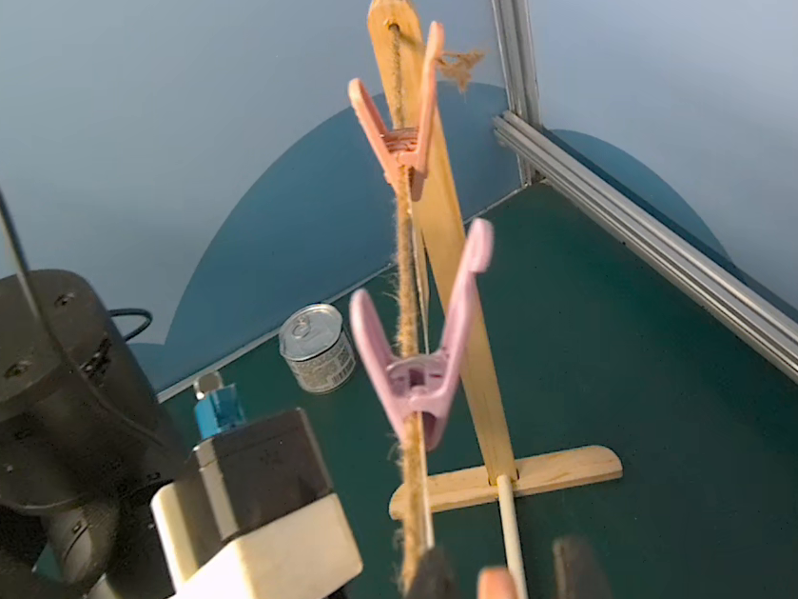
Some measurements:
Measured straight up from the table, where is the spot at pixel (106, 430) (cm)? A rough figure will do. Around 41 cm.
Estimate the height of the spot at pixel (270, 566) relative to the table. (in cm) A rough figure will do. Around 43 cm.
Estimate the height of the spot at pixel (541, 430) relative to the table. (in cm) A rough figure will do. Around 0 cm.
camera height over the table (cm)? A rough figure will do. Around 59 cm.
